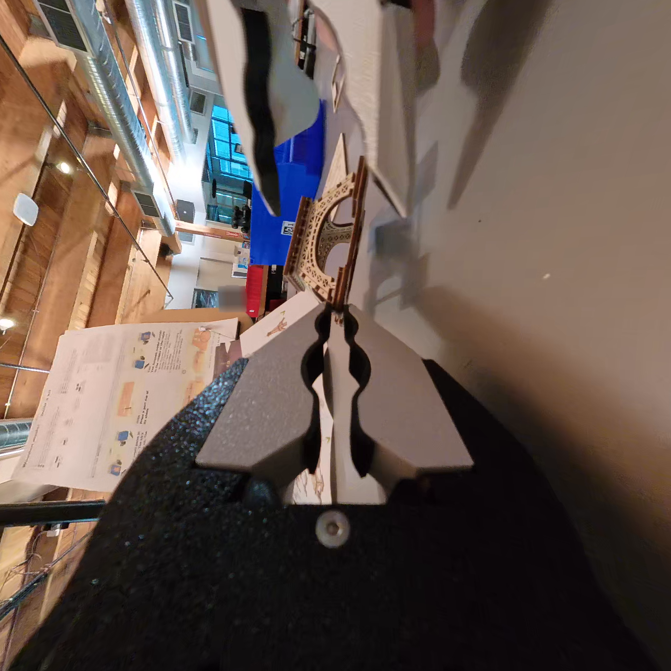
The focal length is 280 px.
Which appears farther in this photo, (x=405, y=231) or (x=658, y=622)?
(x=405, y=231)

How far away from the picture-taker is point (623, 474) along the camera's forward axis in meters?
0.06

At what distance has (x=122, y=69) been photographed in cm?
428.5

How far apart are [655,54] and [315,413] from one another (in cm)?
11.7

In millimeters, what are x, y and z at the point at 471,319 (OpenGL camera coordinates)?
(54, 6, -111)

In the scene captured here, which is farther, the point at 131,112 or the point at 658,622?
the point at 131,112

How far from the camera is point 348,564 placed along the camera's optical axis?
0.05m

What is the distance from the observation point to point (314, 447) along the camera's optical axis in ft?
0.25

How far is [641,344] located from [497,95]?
107mm

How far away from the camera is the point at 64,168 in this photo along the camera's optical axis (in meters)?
3.53

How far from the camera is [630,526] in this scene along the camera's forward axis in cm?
6.1

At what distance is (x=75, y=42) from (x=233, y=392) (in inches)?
184.72

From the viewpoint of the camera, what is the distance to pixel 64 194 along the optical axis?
394.9cm

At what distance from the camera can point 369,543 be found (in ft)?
0.16

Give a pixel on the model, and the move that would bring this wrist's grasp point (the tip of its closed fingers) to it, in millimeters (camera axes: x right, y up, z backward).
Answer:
(323, 236), offset (-7, 43, -11)

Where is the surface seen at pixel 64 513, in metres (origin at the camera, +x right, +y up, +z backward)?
(-0.675, -0.443, -0.700)

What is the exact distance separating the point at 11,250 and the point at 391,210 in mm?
4133

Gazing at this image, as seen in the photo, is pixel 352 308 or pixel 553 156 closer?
pixel 553 156
